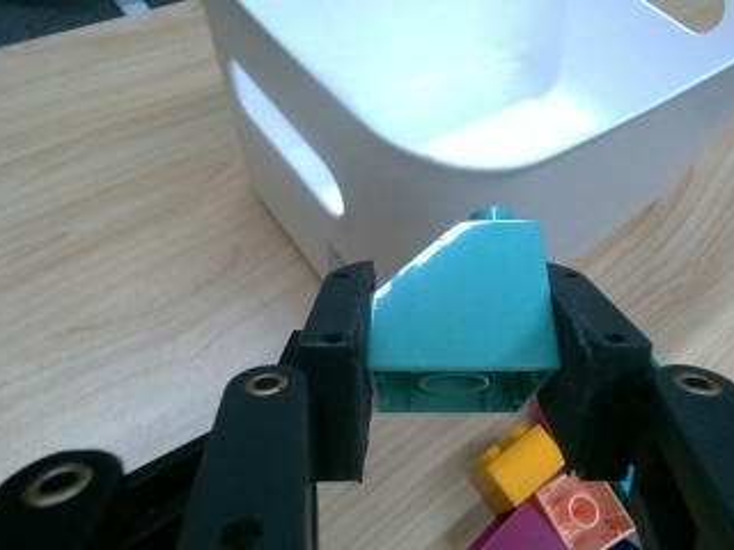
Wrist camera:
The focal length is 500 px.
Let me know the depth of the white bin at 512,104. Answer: 35.8cm
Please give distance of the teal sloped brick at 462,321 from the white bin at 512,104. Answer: 31.3cm
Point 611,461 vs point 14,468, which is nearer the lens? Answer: point 611,461
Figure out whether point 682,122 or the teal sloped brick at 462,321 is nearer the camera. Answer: the teal sloped brick at 462,321
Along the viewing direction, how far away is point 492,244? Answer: 9.7cm
